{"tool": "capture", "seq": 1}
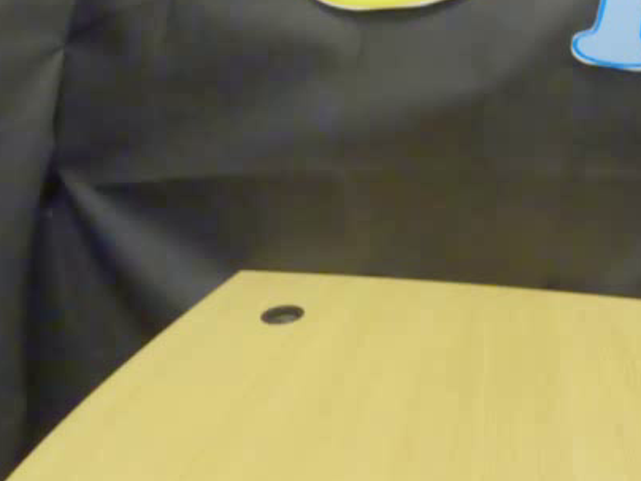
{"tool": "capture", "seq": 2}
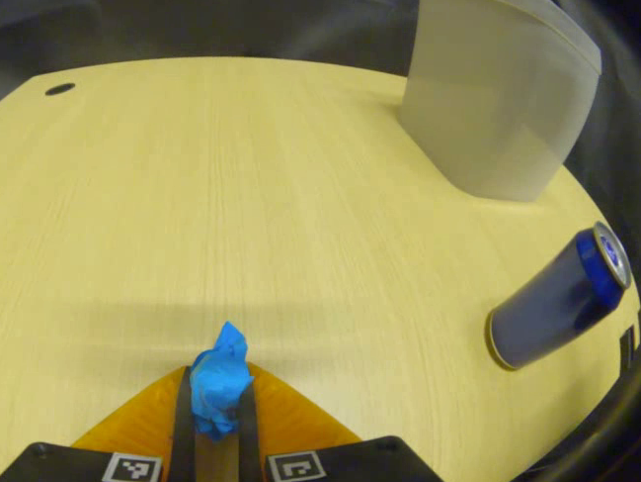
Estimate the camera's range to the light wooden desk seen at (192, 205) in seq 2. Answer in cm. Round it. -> 22 centimeters
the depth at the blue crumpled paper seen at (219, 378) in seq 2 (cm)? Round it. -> 11 centimeters
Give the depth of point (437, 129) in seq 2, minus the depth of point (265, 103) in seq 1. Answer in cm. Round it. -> -39 centimeters
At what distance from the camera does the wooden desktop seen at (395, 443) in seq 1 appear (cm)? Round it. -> 39 centimeters
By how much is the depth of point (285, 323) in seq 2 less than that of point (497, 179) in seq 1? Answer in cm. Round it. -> 49 centimeters
